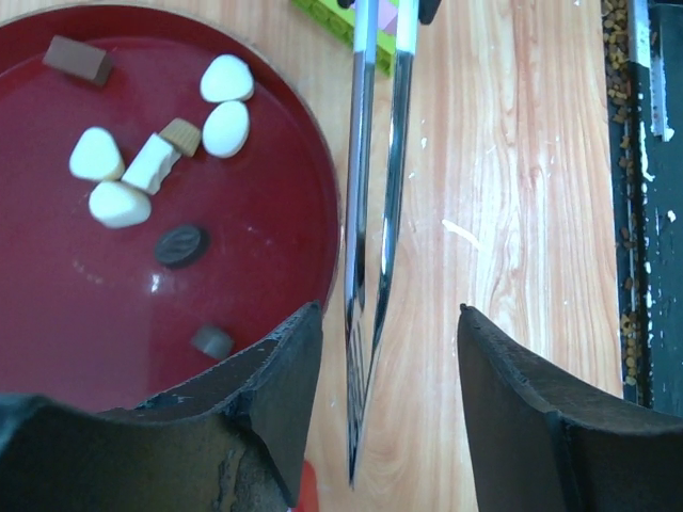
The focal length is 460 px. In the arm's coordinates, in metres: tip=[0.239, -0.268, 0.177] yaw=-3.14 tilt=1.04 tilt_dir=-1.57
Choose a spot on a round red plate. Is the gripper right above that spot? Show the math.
Round red plate: at (29, 288)
Going straight down, the gripper lands at: (388, 322)
Offset right in the image ≈ -0.237 m
Offset up in the image ≈ 0.018 m
Image right, in the arm's axes = (cos(yaw), sin(yaw)) = (cos(-3.14), sin(-3.14)) = (-1.000, -0.002)
Image up, in the arm's axes = (-sin(yaw), cos(yaw)) = (0.002, -1.000)
Move = offset right × image right + offset up × image up = -0.237 × (-1.000, -0.002) + 0.018 × (0.002, -1.000) = (0.237, -0.018) m
New position = tip + move = (0.239, -0.268) + (0.237, -0.018) = (0.476, -0.286) m
Distance to move = √(0.237² + (-0.018)²) = 0.238 m
Lined up (within 0.02 m)? 0.238 ≥ 0.02, so no
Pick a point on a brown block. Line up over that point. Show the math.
Brown block: at (77, 59)
Going straight down, the gripper lands at: (388, 322)
Offset right in the image ≈ -0.210 m
Offset up in the image ≈ 0.170 m
Image right, in the arm's axes = (cos(yaw), sin(yaw)) = (cos(-3.14), sin(-3.14)) = (-1.000, -0.002)
Image up, in the arm's axes = (-sin(yaw), cos(yaw)) = (0.002, -1.000)
Move = offset right × image right + offset up × image up = -0.210 × (-1.000, -0.002) + 0.170 × (0.002, -1.000) = (0.210, -0.170) m
New position = tip + move = (0.239, -0.268) + (0.210, -0.170) = (0.449, -0.438) m
Distance to move = √(0.210² + (-0.170)²) = 0.270 m
Lined up before moving (within 0.02 m)? 0.270 ≥ 0.02, so no
